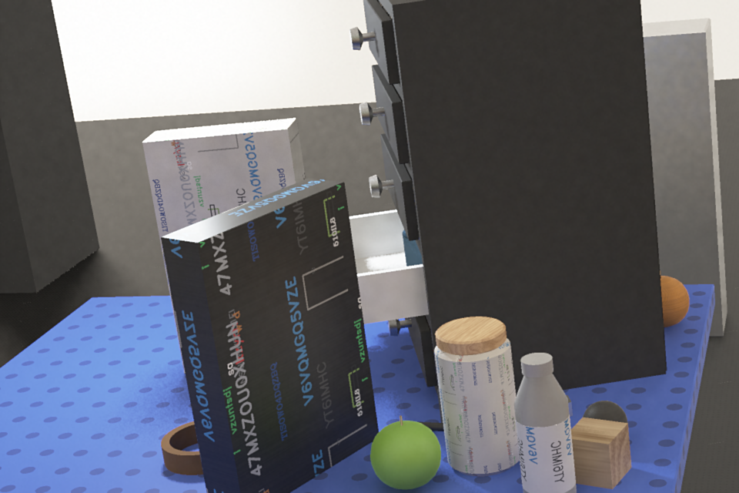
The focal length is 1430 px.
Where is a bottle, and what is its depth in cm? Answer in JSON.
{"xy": [543, 429], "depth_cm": 135.7}
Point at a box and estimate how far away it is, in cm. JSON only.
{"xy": [273, 338], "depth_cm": 144.4}
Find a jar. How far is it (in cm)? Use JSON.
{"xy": [477, 395], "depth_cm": 143.4}
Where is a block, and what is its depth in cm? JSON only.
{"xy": [600, 452], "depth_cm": 139.9}
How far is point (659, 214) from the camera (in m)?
3.261
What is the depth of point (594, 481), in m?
1.414
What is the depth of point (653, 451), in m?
1.471
